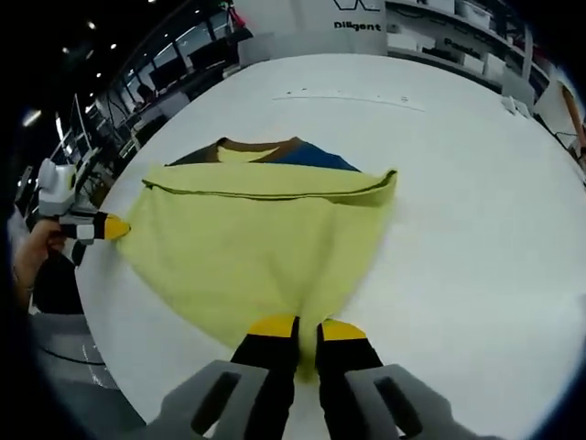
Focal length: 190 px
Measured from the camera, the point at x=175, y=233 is 6.6 in away.
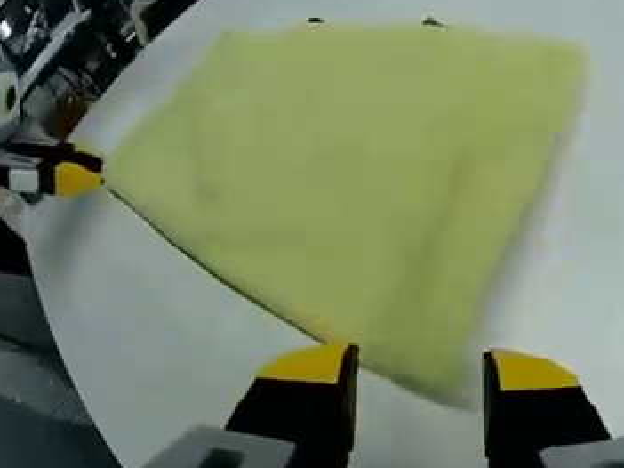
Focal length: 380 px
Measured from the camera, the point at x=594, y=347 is 4.1 in away.
